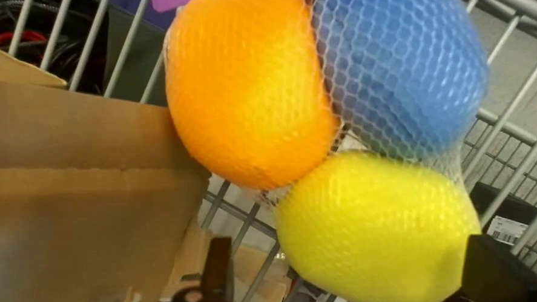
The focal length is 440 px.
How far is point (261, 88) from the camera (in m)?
0.163
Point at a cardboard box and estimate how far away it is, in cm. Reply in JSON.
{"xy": [46, 181], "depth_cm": 15.3}
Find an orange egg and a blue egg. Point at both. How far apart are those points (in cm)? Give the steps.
Orange egg: pixel (256, 122), depth: about 16.6 cm
Blue egg: pixel (399, 43), depth: about 15.0 cm
Offset across the image: about 5.4 cm
Depth offset = 16.6 - 15.0 = 1.6 cm
Straight-line distance = sqrt(offset across the image^2 + depth offset^2) = sqrt(5.4^2 + 1.6^2) = 5.6 cm
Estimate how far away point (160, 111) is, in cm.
18.6
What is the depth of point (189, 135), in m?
0.182
